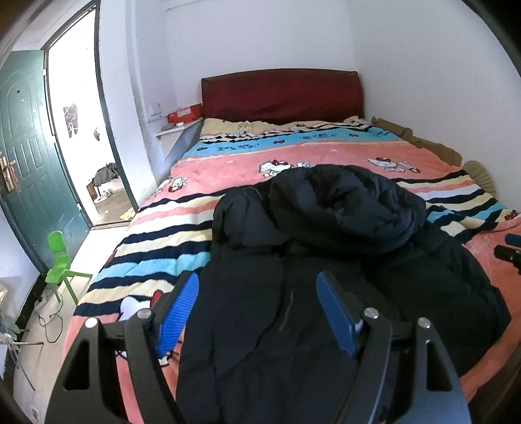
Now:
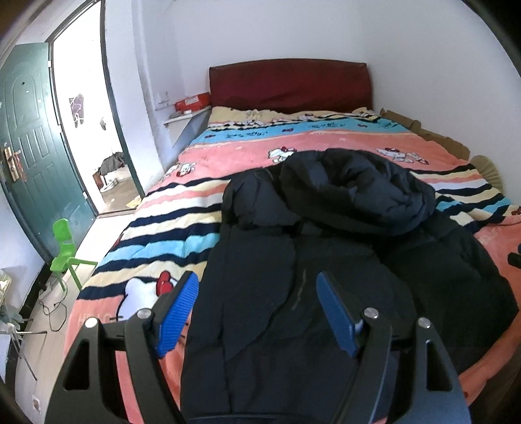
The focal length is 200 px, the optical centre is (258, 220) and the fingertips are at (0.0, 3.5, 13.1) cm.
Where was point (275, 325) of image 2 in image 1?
[263, 345]
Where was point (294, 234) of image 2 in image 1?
[283, 252]
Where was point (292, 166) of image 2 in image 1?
[280, 186]
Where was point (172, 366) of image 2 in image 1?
[167, 381]
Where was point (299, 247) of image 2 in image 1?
[288, 266]
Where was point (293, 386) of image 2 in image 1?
[281, 402]
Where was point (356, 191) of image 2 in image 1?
[343, 213]
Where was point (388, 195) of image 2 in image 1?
[375, 215]
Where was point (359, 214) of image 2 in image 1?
[345, 235]
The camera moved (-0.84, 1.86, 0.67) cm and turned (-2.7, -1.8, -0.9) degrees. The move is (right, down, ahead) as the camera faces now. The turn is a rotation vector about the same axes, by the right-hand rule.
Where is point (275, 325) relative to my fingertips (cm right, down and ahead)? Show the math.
In image 1: (263, 345)
Lens distortion: too large to triangulate
Depth: about 19.1 cm
Right of the camera: about 1.8 cm
Down from the camera: about 11.2 cm
From the fingertips = (right, down, depth) - fingertips = (1.8, 11.2, 19.1) - (0.0, 3.5, 13.1) = (1.8, 7.7, 6.0) cm
Is that point where the fingertips would close? no
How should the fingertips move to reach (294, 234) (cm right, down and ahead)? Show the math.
In image 1: (283, 252)
Lens distortion: too large to triangulate
Depth: about 32.9 cm
Right of the camera = (x - centre x) * depth / focal length = (294 - 258) * 32.9 / 200 = 5.9 cm
Down from the camera = (y - centre y) * depth / focal length = (234 - 220) * 32.9 / 200 = 2.3 cm
From the fingertips = (right, down, depth) - fingertips = (5.9, 2.3, 32.9) - (0.0, 3.5, 13.1) = (5.9, -1.2, 19.8) cm
Is that point where the fingertips would close? no
